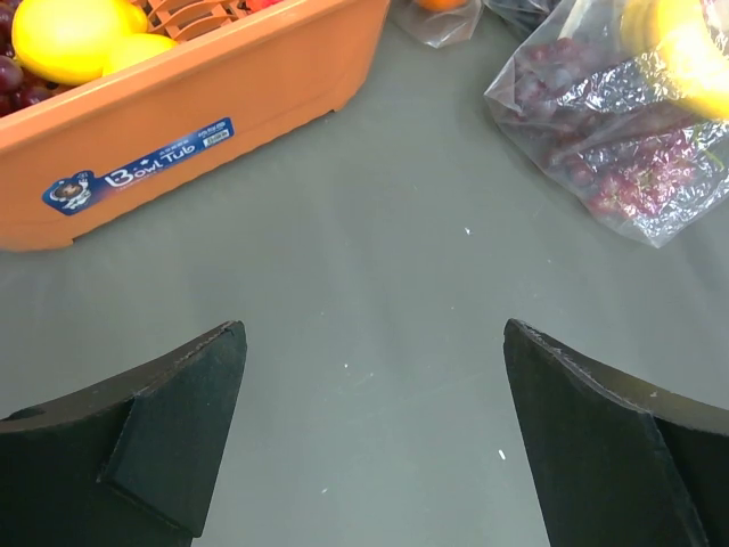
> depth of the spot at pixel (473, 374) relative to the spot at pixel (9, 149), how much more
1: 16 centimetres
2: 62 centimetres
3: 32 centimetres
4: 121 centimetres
1
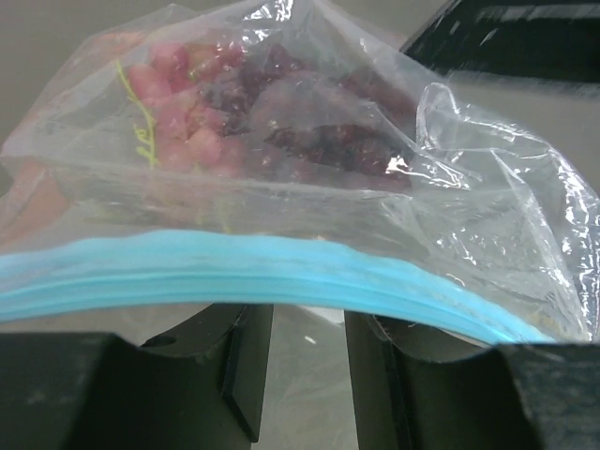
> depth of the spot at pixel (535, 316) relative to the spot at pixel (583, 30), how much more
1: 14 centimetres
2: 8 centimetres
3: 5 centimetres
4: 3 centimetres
1
